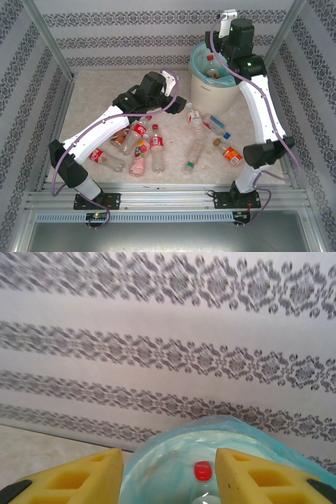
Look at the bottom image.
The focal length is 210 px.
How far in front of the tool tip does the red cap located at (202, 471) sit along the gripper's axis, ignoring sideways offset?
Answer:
The red cap located at (202, 471): 16.1 centimetres.
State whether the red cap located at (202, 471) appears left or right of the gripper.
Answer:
Pretty sure it's right.
